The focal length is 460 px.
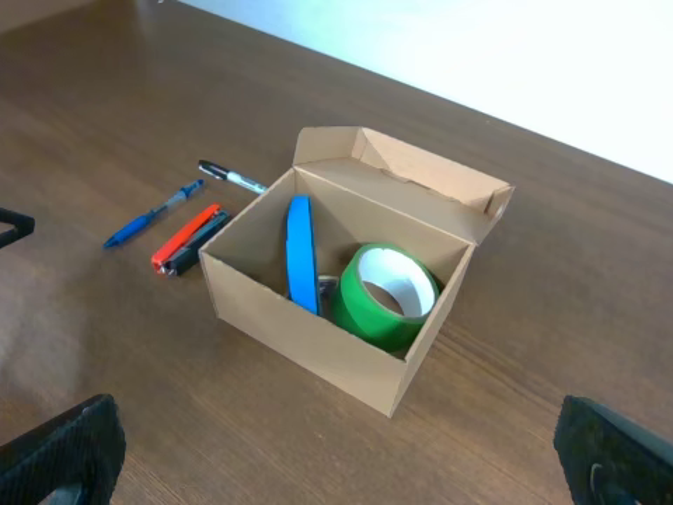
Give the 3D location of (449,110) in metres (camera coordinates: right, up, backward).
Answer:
(0.179, 0.225, -0.715)

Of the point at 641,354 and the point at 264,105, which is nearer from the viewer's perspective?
the point at 641,354

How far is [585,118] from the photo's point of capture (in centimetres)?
63.3

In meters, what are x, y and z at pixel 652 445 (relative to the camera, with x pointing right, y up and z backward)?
(0.049, -0.030, -0.070)

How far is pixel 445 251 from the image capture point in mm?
410

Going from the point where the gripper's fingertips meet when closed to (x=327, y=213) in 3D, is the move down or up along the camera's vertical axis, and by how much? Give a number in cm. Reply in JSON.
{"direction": "up", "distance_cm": 7.3}

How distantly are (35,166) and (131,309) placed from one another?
0.950ft

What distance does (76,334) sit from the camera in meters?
0.435

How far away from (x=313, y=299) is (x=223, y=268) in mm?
76

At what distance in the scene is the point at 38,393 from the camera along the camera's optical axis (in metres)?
0.395

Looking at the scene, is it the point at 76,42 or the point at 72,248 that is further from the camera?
the point at 76,42

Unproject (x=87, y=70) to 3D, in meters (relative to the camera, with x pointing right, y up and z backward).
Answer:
(-0.415, 0.303, -0.758)

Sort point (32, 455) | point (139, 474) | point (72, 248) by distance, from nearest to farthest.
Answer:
point (32, 455) → point (139, 474) → point (72, 248)

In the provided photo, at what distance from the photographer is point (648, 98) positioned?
1.878 ft

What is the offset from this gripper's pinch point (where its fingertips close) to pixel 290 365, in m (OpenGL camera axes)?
(-0.043, -0.069, -0.323)

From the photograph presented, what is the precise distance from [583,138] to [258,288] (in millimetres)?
549

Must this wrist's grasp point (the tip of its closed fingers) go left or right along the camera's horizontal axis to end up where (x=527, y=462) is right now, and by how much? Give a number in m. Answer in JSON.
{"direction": "right", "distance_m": 0.156}

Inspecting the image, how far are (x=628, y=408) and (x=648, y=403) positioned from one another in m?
0.022

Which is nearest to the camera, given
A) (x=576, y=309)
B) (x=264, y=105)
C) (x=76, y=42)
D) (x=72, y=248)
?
(x=576, y=309)

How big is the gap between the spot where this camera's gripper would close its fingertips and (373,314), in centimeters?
28.7

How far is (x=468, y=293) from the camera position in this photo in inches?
18.86

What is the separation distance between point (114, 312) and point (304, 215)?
0.214m

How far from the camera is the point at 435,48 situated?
0.699 metres

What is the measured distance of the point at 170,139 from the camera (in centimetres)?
64.1

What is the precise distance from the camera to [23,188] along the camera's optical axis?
0.566 metres

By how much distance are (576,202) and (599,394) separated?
0.882ft

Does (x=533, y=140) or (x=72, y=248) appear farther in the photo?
(x=533, y=140)
